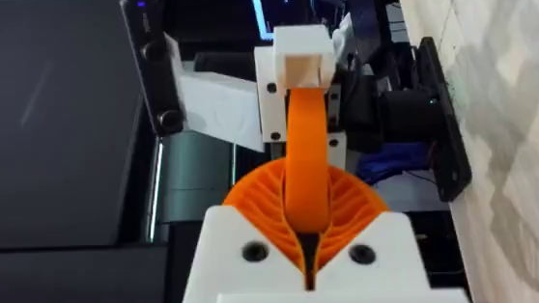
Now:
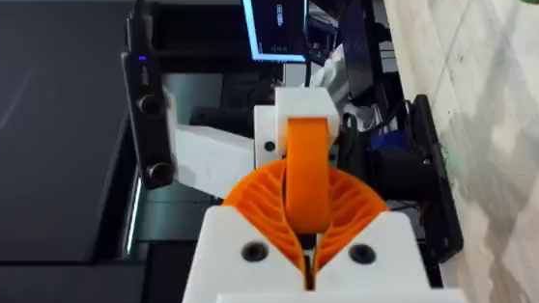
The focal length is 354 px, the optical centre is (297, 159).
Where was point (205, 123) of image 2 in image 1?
[209, 69]
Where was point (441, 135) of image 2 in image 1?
[448, 73]
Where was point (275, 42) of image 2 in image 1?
[283, 20]
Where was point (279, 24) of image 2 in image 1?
[286, 0]
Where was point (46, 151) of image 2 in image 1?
[66, 141]
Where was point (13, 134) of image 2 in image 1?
[33, 126]
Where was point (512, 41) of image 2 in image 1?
out of view
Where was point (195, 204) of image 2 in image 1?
[213, 188]
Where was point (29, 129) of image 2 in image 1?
[48, 121]
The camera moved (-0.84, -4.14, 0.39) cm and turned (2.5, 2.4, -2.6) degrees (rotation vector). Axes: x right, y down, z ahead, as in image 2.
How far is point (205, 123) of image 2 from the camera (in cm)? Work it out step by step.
Match in image 1: (209, 69)
Lens distortion: small
Without the rotation = (209, 69) rotated by (-2.5, -2.4, 2.6) degrees = (198, 80)
Shift in y = 80 - 123 = -43 px
Pixels from centre = 80 - 159 = -79 px
Depth = (focal length * move down - pixels from centre * move ahead) / shift = (354 * (-4.14) - (-79) * 0.39) / (-43) = (-1465.56 - (-30.81)) / (-43) = -1434.75 / (-43) = 33.4 cm
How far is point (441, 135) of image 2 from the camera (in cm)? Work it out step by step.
Match in image 1: (448, 73)
Lens distortion: small
Without the rotation = (448, 73) rotated by (-2.5, -2.4, 2.6) degrees = (433, 97)
Shift in y = 97 - 135 = -38 px
Pixels from centre = 97 - 159 = -62 px
Depth = (focal length * move down - pixels from centre * move ahead) / shift = (354 * (-4.14) - (-62) * 0.39) / (-38) = (-1465.56 - (-24.18)) / (-38) = -1441.38 / (-38) = 37.9 cm
